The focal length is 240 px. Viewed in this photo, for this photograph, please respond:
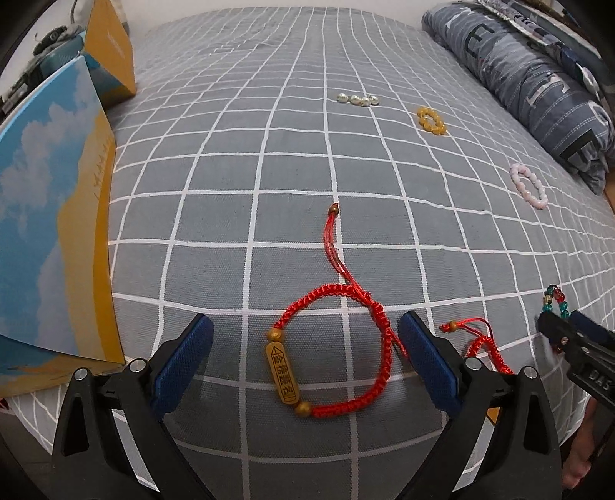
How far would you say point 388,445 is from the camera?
0.08 m

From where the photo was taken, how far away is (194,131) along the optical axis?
0.18 metres

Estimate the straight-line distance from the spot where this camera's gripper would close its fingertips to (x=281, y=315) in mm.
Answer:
23

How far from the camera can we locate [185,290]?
11.4cm

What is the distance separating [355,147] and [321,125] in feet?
0.14

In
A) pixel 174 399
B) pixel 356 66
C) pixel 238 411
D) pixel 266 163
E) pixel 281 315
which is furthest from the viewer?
pixel 356 66

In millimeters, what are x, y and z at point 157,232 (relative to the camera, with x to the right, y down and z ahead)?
(-94, -13, 128)

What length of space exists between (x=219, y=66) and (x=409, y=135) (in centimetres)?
33.2

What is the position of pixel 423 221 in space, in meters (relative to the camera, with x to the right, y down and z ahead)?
(0.079, -0.021, 0.145)

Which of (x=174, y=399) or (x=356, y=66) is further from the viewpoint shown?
(x=356, y=66)

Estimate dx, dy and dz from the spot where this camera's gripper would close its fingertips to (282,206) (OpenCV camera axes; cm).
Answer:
(-1.4, -6.2, 1.0)

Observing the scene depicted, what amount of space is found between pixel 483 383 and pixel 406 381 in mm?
51

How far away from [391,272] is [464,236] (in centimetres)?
7.4

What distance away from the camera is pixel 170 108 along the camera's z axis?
0.20 metres

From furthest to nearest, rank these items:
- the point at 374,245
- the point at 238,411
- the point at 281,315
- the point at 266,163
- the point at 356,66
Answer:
1. the point at 356,66
2. the point at 266,163
3. the point at 374,245
4. the point at 281,315
5. the point at 238,411

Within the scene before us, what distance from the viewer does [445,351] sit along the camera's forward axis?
72mm

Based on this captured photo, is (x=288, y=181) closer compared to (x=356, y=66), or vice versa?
(x=288, y=181)

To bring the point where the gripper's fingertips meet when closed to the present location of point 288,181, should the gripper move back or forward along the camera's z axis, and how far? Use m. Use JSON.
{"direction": "forward", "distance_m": 0.020}

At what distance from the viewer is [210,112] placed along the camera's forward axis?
195 millimetres

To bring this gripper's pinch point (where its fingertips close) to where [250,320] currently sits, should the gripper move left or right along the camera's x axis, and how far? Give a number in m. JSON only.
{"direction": "left", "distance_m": 0.027}

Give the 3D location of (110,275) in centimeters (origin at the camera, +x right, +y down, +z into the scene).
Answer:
(-12.8, 1.5, 11.6)

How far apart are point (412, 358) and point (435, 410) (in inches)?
1.50

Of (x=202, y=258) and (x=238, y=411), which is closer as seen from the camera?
(x=238, y=411)

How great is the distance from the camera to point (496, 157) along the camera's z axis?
20.6 centimetres

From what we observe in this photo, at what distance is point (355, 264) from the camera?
127mm

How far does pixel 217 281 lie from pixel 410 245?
4.47 inches

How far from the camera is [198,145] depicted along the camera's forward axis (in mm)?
165
